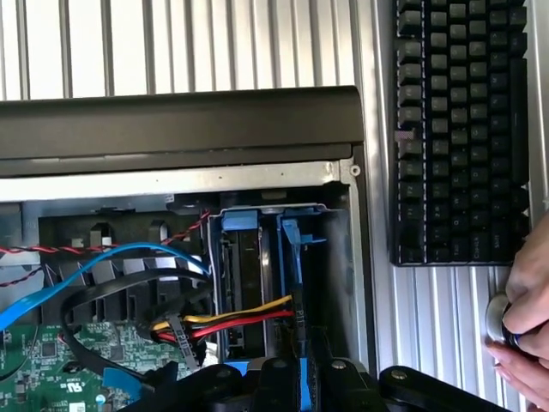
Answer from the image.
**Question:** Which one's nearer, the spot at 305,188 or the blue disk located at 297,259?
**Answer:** The spot at 305,188

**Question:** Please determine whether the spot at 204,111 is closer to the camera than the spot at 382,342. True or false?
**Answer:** True

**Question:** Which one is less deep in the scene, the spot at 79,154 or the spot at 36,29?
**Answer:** The spot at 79,154

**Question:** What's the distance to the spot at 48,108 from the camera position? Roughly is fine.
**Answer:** About 15 cm

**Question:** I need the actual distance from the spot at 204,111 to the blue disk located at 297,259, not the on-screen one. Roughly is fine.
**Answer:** About 9 cm

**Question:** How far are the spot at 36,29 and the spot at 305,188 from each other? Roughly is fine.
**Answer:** About 33 cm

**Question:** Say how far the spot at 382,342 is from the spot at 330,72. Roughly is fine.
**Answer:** About 27 cm

